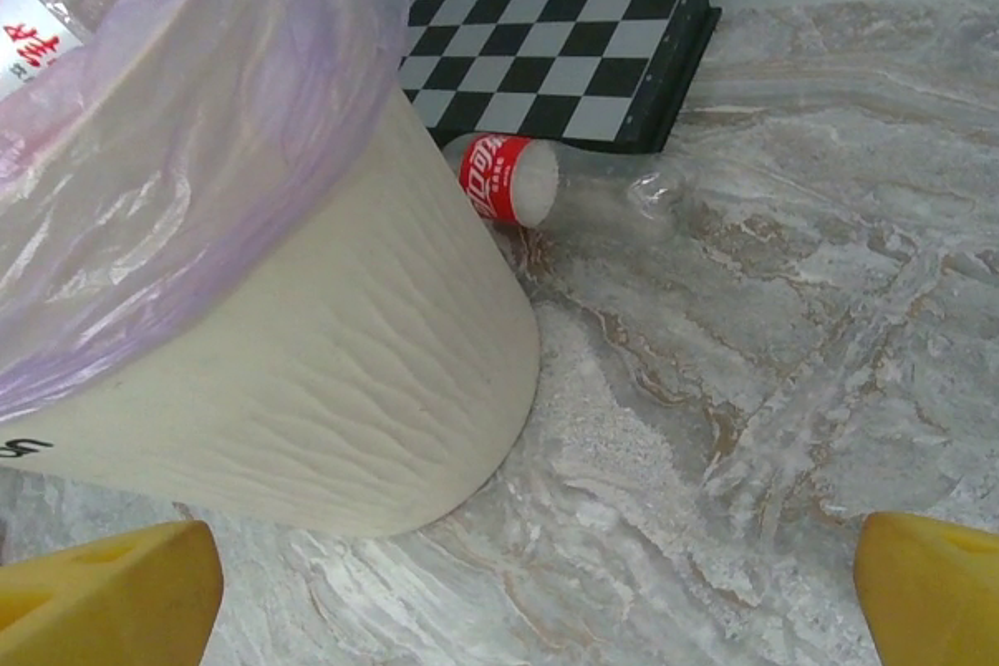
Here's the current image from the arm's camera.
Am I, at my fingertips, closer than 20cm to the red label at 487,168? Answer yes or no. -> No.
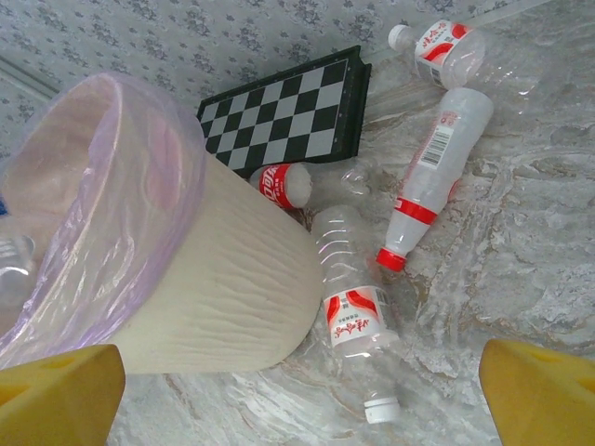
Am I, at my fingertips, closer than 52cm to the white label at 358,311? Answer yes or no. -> Yes.
